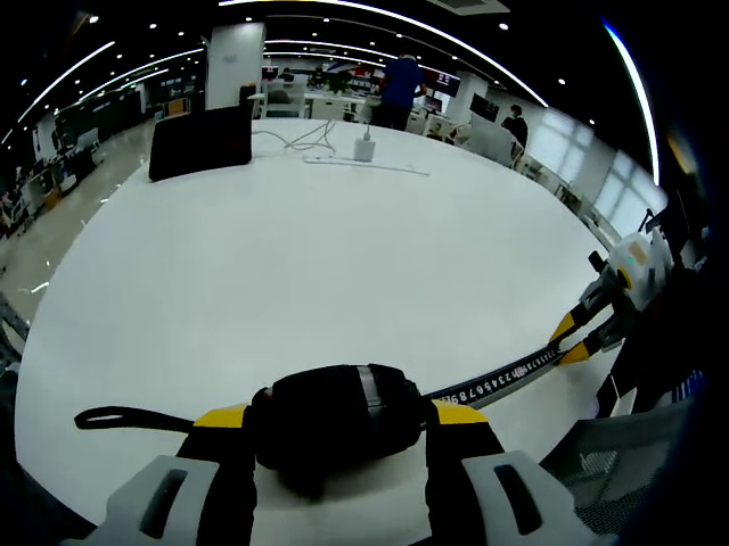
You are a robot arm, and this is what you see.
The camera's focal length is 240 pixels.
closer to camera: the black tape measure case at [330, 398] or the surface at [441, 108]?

The black tape measure case at [330, 398].

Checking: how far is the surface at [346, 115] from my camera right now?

2.955 meters.

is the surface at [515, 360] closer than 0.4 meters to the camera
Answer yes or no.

Yes.

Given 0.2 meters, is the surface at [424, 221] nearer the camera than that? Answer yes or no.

No.

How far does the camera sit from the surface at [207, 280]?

0.203 meters.

